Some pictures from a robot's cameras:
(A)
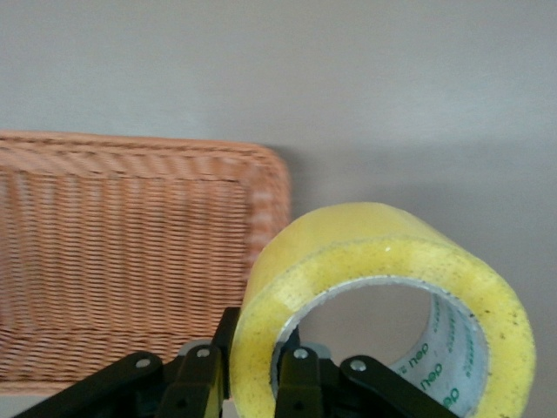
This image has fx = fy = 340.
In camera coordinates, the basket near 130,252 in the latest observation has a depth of 36 centimetres.
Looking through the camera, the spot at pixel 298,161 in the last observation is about 35 centimetres away.
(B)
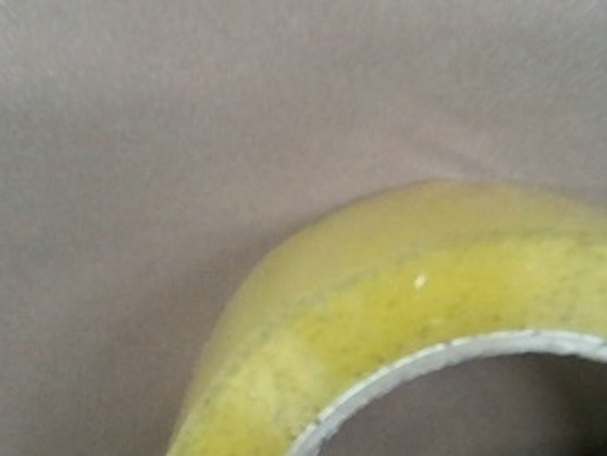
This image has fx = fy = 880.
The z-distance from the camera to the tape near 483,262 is 11 centimetres.
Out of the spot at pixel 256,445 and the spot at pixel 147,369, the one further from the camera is the spot at pixel 147,369.
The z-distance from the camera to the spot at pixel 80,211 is 16 centimetres.
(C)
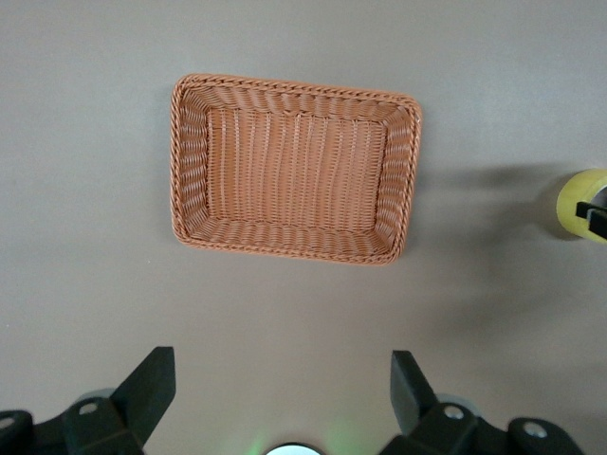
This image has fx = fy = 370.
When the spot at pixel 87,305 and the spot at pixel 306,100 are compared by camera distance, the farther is the spot at pixel 87,305.
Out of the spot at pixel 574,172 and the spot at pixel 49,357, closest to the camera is the spot at pixel 574,172.
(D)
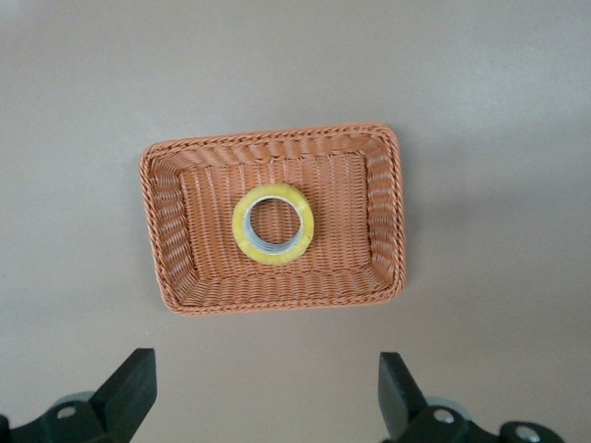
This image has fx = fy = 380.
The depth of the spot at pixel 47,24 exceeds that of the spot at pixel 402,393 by 42 centimetres.
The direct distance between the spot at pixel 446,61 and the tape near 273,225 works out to 34 centimetres.
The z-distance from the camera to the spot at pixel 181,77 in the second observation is 16 centimetres.
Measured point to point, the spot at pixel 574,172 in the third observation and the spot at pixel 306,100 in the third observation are 44 centimetres apart.
